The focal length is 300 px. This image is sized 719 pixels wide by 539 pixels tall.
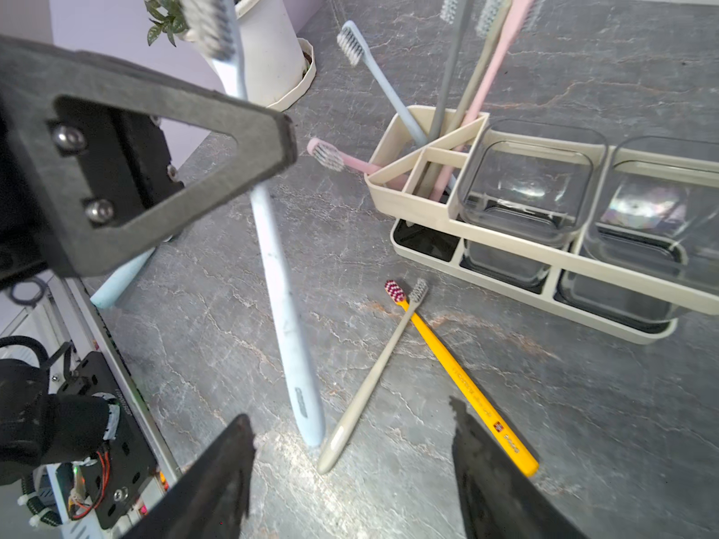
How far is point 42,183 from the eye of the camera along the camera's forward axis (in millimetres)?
84

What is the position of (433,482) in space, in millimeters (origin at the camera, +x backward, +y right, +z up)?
(-245, 58, -157)

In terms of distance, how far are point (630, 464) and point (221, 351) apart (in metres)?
0.374

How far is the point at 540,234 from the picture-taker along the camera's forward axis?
0.642ft

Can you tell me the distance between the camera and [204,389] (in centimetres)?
33.7

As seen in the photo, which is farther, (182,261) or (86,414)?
(182,261)

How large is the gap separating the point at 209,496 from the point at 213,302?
34.2 cm

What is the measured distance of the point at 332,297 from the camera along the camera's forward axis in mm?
333

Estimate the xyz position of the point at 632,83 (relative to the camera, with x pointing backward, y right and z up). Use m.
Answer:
(-0.322, 0.287, 0.183)

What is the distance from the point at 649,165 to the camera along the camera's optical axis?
7.51 inches

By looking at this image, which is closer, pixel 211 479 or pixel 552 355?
pixel 211 479

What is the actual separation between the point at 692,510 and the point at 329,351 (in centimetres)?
27.3

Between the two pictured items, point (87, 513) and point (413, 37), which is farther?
point (413, 37)

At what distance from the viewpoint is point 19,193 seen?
8.7 centimetres

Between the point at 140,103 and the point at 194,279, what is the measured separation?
1.201ft

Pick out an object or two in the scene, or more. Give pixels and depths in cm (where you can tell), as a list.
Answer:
- toothbrush holder (519,280): 27.0 cm
- light blue toothbrush (285,303)
- yellow toothbrush (467,388): 25.5 cm

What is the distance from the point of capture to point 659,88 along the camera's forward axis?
312mm

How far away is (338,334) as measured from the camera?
315 millimetres
